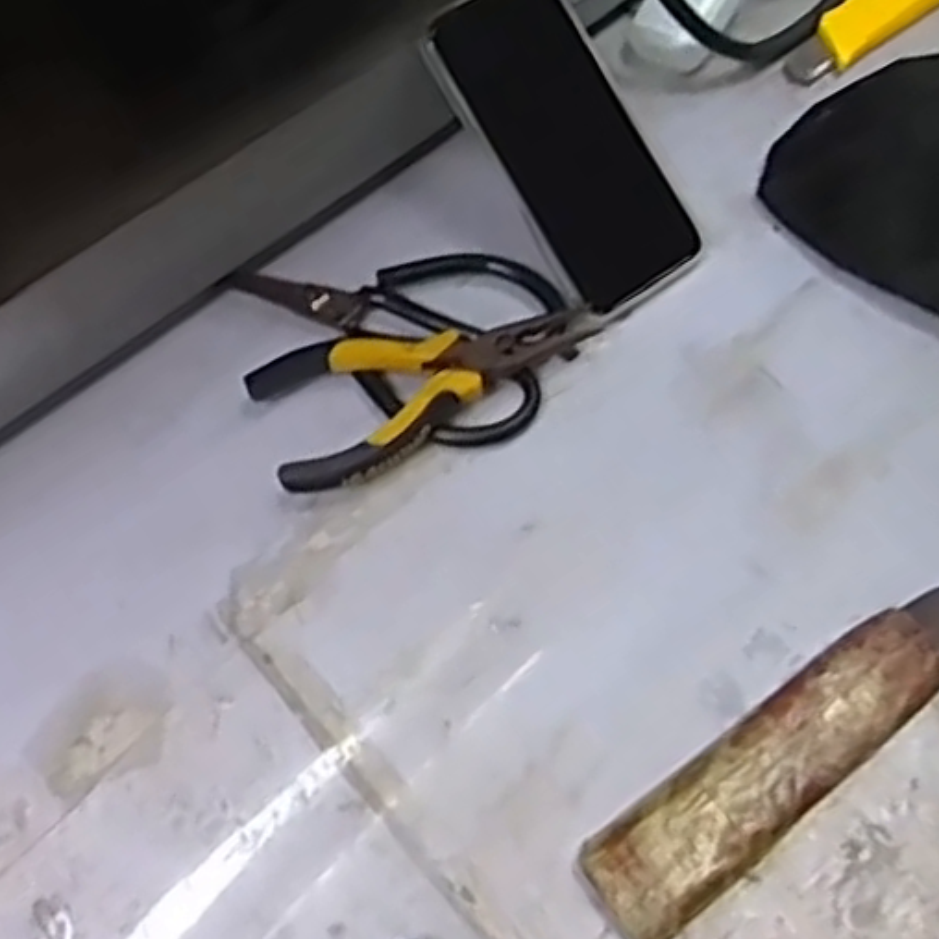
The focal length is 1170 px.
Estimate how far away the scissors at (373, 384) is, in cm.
56.4
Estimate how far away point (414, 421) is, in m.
0.525
